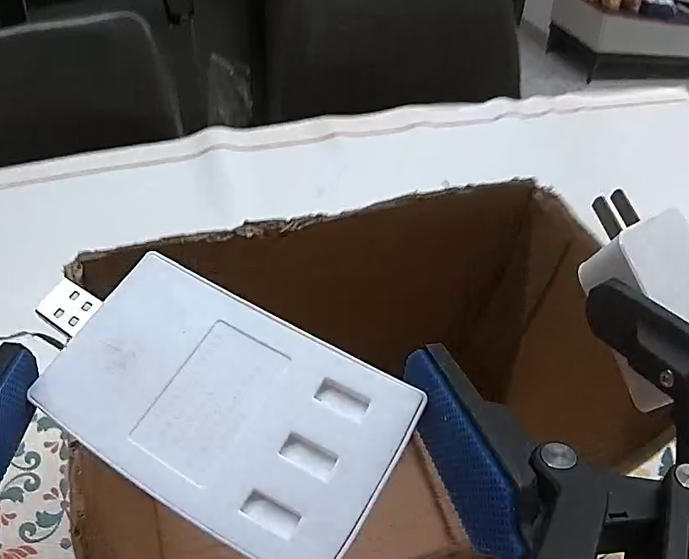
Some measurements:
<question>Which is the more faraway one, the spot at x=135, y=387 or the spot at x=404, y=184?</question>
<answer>spot at x=404, y=184</answer>
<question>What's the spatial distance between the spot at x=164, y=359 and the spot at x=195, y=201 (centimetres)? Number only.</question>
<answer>36.4</answer>
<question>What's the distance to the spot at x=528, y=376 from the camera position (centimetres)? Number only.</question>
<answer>29.1</answer>
